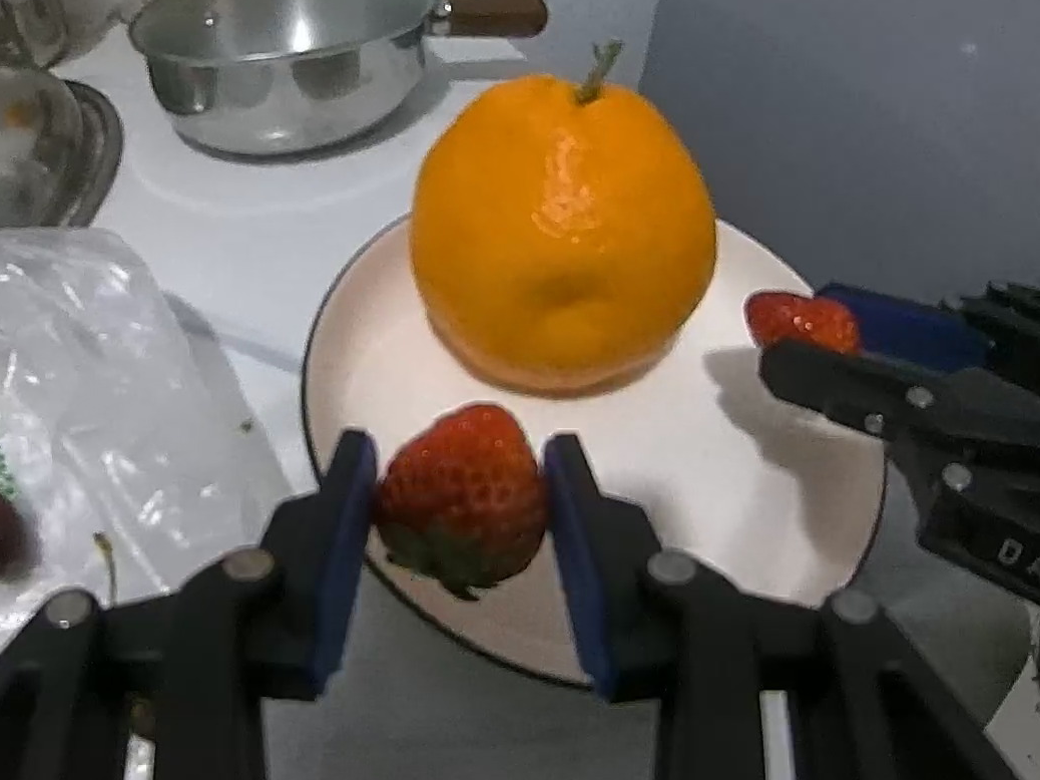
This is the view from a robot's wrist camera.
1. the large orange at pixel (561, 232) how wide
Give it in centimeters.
8.5
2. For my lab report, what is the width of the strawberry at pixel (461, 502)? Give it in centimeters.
3.2
